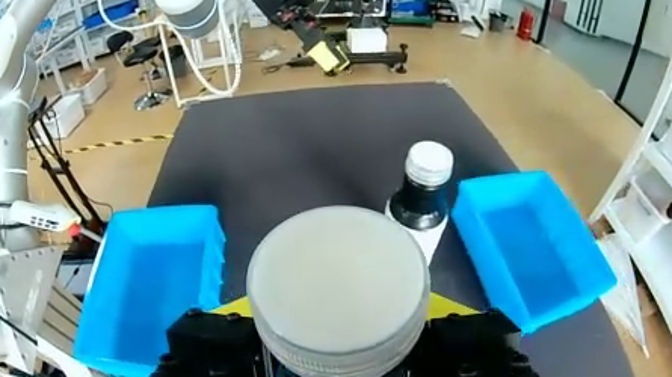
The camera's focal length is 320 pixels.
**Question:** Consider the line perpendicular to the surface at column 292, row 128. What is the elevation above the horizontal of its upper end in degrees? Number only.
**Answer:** 90

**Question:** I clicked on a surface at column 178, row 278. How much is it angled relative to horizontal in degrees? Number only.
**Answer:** 2

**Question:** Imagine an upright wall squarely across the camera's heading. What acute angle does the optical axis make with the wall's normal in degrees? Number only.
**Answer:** 45

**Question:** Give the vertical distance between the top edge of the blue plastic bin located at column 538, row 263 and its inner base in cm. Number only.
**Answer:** 6.8

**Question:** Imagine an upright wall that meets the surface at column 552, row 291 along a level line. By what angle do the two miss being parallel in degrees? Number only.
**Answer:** 88

